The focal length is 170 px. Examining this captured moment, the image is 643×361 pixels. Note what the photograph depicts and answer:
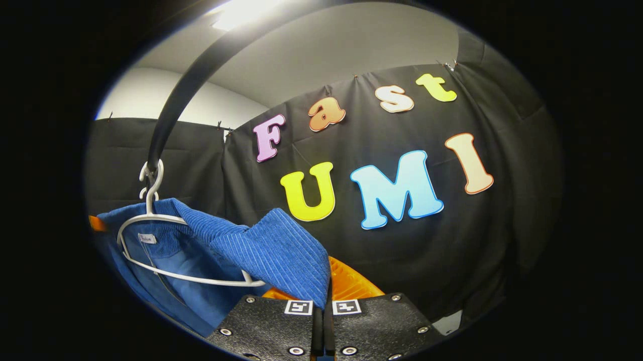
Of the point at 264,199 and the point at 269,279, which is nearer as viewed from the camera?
the point at 269,279

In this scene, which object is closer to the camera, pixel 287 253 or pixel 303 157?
pixel 287 253

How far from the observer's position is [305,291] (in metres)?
0.08

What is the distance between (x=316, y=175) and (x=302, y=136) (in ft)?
0.93

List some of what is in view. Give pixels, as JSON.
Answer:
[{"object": "black rail", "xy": [191, 85]}]

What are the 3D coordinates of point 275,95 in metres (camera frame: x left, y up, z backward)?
(0.776, 1.682, -2.240)

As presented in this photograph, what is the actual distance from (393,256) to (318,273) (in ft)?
2.08

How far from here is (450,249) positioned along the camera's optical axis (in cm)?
47.3

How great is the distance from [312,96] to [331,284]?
3.432ft

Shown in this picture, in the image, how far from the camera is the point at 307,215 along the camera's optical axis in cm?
76.8

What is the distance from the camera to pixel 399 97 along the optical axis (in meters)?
0.66

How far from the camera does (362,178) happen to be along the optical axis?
2.188 feet

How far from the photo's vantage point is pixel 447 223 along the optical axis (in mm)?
503

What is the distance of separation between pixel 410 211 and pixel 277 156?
0.78 m

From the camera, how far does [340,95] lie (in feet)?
2.63

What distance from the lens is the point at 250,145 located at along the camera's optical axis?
39.02 inches

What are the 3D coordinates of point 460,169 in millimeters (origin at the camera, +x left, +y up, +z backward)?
(-590, 74, -500)

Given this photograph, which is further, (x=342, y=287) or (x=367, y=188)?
(x=367, y=188)
